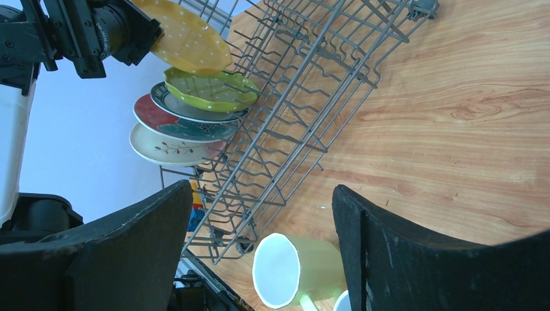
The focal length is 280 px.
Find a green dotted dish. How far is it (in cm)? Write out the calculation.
Location: (203, 91)
Edge pixels: (167, 87), (256, 94)
Size in the image = √((256 − 167)² + (94 − 87)²) = 89 px
Physical size ≈ 17.2 cm
Depth = focal length × physical size ÷ size in the image = 280 × 17.2 ÷ 89 = 54.1 cm
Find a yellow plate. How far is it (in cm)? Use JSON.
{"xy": [191, 48], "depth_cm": 49.4}
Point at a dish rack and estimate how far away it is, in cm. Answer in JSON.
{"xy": [318, 42], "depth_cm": 29.7}
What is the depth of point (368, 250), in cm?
9.1
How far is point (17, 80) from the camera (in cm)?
27.3
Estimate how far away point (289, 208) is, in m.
0.49
